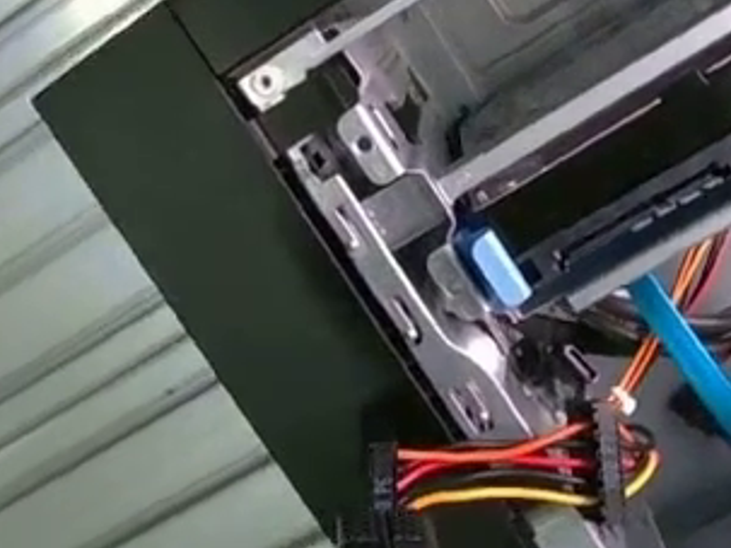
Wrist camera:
Subtracting the depth of the grey-metal blue-railed disk at column 669, row 223 from that of point column 61, row 191 gives 17 cm.
Seen from the camera, point column 524, row 312 lies at a depth of 22 cm.
Of the two, point column 44, row 102 and point column 44, row 459, the farther is point column 44, row 459.
The direct distance between point column 524, row 312 and the grey-metal blue-railed disk at column 669, row 223 works out to 4 cm.
Point column 411, row 440 lies at roughly 20 cm from the camera.
The camera sees point column 727, row 3 at a depth of 20 cm.
The distance between the lens and point column 715, row 102 is 20 cm.
